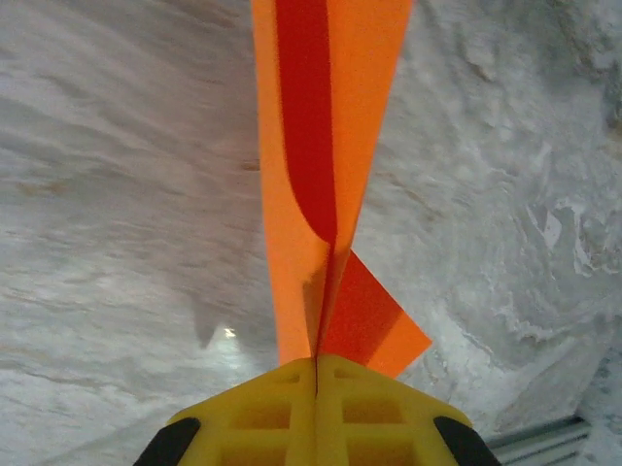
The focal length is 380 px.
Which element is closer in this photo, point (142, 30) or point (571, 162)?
point (142, 30)

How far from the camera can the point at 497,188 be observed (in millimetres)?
237

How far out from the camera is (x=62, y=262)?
13.3 centimetres

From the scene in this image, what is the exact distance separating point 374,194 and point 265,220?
61mm

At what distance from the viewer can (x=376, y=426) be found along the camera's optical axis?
0.200ft

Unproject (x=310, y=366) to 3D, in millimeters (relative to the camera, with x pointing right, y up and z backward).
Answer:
(0, -30, -85)

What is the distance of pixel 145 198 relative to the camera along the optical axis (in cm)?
13.9

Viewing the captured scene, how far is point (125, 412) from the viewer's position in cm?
16.5

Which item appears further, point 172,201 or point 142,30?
point 172,201

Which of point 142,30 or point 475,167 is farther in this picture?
point 475,167

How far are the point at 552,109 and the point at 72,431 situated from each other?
0.309m

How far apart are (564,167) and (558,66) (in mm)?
73

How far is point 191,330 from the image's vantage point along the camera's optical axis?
0.167 meters

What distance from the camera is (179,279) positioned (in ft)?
0.513

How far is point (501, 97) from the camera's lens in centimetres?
21.1

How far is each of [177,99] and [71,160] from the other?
4.1cm

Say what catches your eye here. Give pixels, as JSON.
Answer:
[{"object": "plane", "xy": [292, 194]}]

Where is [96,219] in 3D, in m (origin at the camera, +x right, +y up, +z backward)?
(-0.077, 0.005, -0.134)
